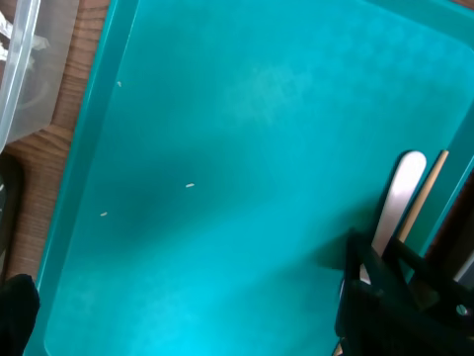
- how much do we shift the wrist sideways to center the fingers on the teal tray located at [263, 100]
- Looks like 5.7 cm to the right.
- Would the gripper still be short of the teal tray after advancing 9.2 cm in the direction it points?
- Yes.
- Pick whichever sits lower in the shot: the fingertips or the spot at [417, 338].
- In the shot, the spot at [417, 338] appears lower than the fingertips.
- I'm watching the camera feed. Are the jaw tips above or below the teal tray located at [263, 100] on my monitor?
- The jaw tips appear below the teal tray located at [263, 100] in the camera image.
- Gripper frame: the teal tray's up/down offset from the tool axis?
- Moving 1.7 cm up aligns it.
